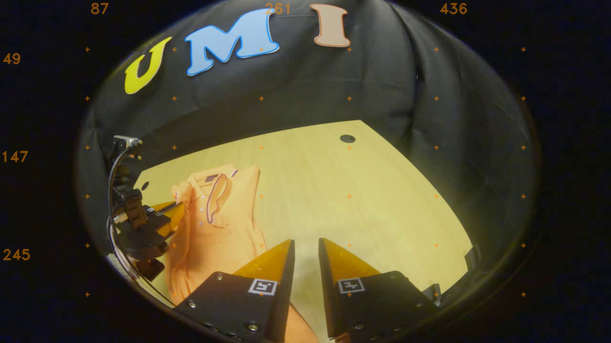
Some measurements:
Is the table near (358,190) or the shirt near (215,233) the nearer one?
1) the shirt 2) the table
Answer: 1) the shirt
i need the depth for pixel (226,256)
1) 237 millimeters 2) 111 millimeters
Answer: 1) 237 millimeters
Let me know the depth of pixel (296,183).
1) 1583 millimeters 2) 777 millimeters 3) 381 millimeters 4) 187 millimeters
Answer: 3) 381 millimeters
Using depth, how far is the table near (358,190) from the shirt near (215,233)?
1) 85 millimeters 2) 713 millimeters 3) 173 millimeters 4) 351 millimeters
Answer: 4) 351 millimeters
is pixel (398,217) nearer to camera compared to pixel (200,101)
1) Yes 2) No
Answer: 1) Yes
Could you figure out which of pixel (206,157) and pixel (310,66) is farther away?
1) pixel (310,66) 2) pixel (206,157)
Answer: 2) pixel (206,157)
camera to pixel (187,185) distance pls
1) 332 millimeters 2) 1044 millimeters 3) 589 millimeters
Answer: 1) 332 millimeters
